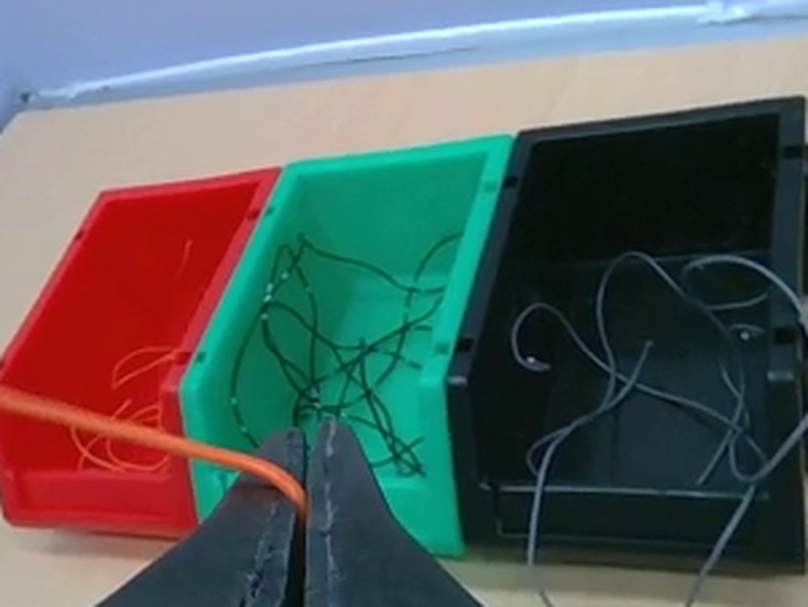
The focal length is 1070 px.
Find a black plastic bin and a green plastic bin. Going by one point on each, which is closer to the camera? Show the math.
Black plastic bin: pixel (712, 181), depth: about 44.0 cm
Green plastic bin: pixel (342, 307), depth: about 54.0 cm
Depths: 44.0 < 54.0
Closer: black plastic bin
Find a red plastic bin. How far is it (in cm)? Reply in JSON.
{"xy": [111, 334], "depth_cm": 56.8}
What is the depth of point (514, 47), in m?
0.674
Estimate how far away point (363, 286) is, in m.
0.548
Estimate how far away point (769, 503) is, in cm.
33.6
